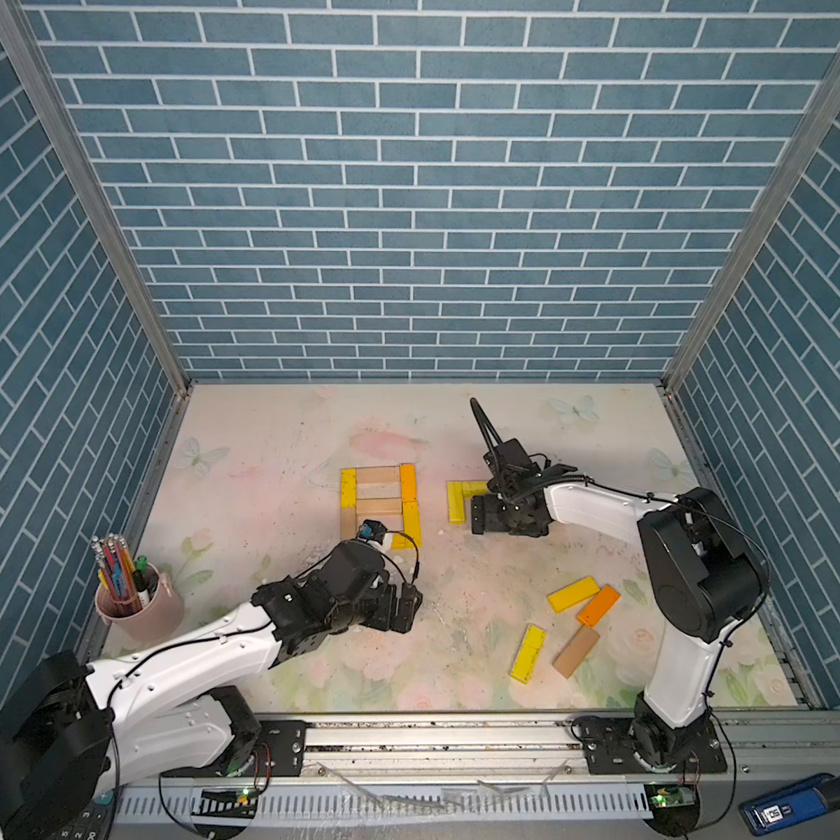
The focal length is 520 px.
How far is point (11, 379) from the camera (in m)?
0.731
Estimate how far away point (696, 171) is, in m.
0.894
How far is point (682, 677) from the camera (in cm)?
59.3
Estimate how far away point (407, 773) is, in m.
0.744
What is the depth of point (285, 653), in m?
0.583
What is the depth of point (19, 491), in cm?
74.8
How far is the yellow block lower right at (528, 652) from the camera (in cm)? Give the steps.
Real size ~ 9.0 cm
Edges: (518, 680), (537, 625)
Size in the image = sqrt((537 - 518)**2 + (680 - 625)**2) = 58 px
Depth = focal length * real size / size in the image = 520 * 9.0 / 58 = 80.7 cm
